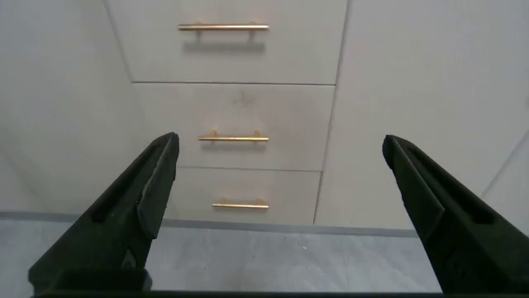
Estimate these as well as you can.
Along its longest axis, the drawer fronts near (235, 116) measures 34.8 cm.
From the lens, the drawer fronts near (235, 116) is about 51.3 cm away.
